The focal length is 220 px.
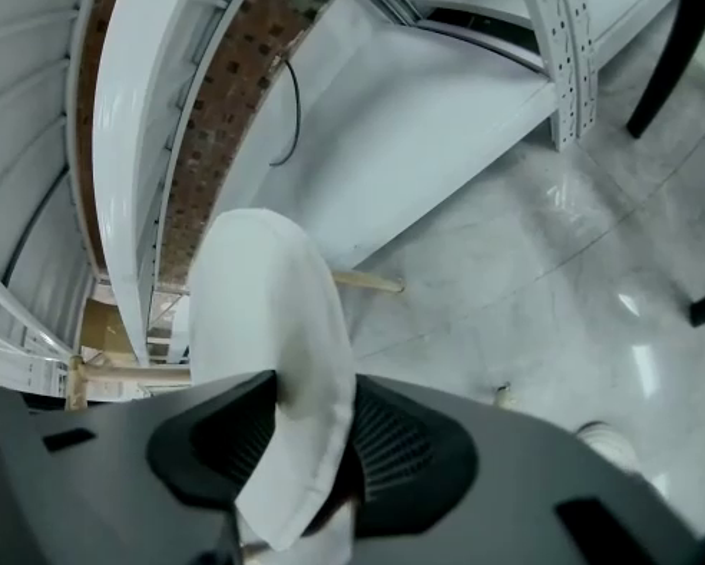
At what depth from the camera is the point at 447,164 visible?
33.2cm

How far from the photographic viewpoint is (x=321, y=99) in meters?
0.583

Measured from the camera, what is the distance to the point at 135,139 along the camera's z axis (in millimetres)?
121

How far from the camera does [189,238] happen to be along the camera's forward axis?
3.401 feet

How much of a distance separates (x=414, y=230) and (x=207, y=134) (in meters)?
0.843

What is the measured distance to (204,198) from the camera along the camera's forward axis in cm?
85.9

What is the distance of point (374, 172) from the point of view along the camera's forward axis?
1.391ft

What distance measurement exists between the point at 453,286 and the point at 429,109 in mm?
361

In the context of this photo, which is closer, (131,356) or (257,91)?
(257,91)

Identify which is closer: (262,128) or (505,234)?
(505,234)

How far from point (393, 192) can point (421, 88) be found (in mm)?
239

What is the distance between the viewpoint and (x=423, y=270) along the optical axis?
0.509 metres

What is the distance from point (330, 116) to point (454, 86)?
37.5 centimetres

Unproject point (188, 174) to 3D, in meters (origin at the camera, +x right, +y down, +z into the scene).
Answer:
(-0.712, -0.480, 0.721)

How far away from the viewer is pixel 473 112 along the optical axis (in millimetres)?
289

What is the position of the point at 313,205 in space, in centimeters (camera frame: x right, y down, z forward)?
(-10.4, -20.9, 55.7)

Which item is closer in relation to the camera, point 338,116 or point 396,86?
point 396,86

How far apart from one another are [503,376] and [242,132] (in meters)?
1.093

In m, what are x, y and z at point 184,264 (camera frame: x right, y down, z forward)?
(-1.140, -0.114, 1.204)

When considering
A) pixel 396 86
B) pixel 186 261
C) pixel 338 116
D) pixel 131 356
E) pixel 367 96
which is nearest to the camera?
pixel 396 86

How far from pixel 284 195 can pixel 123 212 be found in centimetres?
54.3

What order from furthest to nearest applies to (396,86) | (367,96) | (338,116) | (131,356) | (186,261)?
(186,261), (131,356), (338,116), (367,96), (396,86)

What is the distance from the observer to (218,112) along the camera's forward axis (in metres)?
0.564
